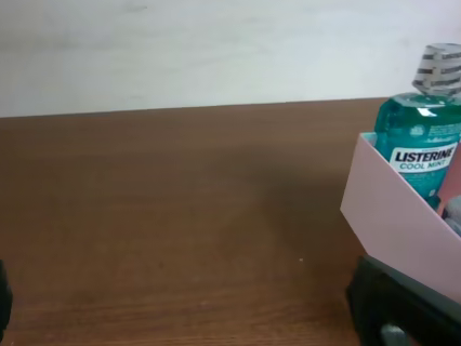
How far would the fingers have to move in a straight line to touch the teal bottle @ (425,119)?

10.7 in

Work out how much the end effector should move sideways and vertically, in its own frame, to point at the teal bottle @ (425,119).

right by 7.6 in / down by 1.0 in

